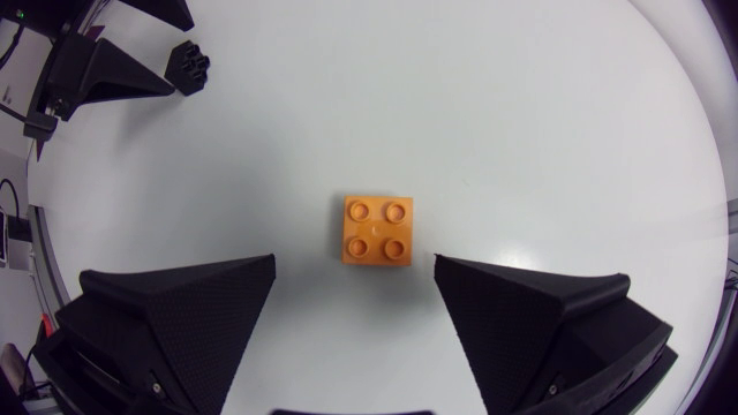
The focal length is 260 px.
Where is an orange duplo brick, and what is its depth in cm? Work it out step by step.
Pixel: (377, 217)
Edge pixels: (343, 229), (410, 232)
Apparent size = sqrt((410 - 343)**2 + (232 - 229)**2) = 67 px
True size ~ 3.0 cm
Distance = focal length * true size / apparent size = 260 * 3.0 / 67 = 11.6 cm
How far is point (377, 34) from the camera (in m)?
0.162
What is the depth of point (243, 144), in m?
0.154
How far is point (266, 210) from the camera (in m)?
0.144
